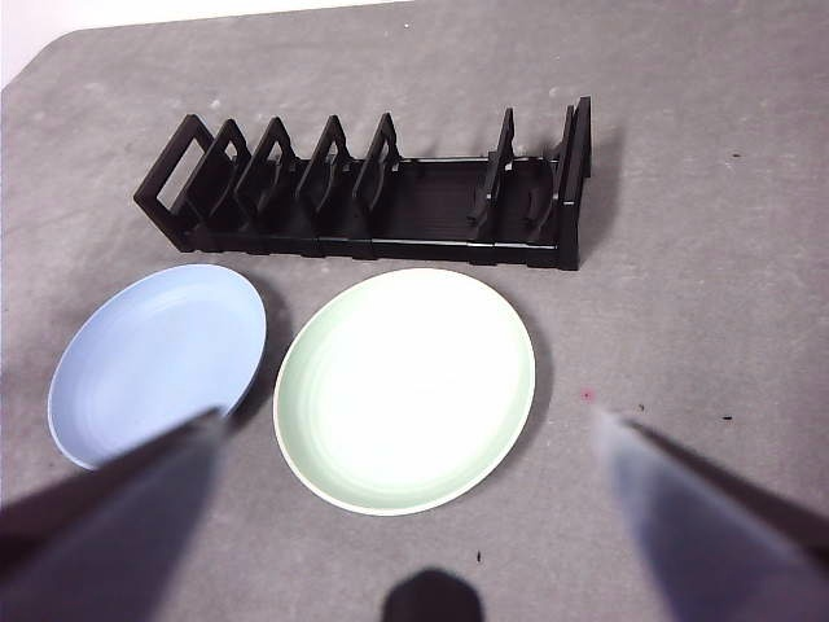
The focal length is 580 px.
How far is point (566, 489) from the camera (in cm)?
38.6
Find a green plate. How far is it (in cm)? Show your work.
Position in the image: (407, 379)
Endpoints: (308, 487), (501, 295)
Apparent size = √((501 − 308)² + (487 − 295)²) = 272 px
Physical size ≈ 20.1 cm
Depth = focal length × physical size ÷ apparent size = 580 × 20.1 ÷ 272 = 42.9 cm
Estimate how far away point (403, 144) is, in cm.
62.1
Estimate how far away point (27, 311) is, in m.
0.612
